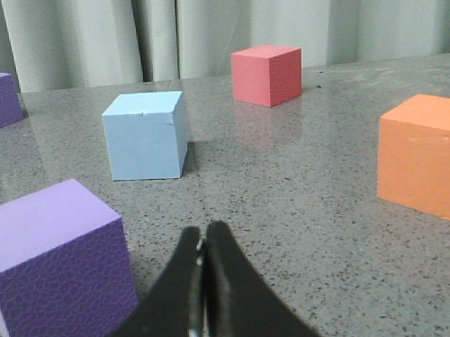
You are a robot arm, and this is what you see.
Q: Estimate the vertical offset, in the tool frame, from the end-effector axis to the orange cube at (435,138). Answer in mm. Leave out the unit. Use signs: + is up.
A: -27
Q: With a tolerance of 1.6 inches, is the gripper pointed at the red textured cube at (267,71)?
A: No.
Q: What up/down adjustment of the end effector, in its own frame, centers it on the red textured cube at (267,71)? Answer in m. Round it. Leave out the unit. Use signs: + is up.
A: -0.04
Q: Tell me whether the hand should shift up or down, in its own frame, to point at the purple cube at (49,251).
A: down
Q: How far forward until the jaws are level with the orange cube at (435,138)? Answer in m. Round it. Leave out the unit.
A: 0.16
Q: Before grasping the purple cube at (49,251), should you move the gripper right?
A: No.
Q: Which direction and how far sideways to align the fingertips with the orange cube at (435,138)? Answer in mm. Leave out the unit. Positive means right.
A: 140
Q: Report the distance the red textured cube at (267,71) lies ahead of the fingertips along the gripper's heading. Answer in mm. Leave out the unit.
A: 411
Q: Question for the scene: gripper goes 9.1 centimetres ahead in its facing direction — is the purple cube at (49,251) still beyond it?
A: No.
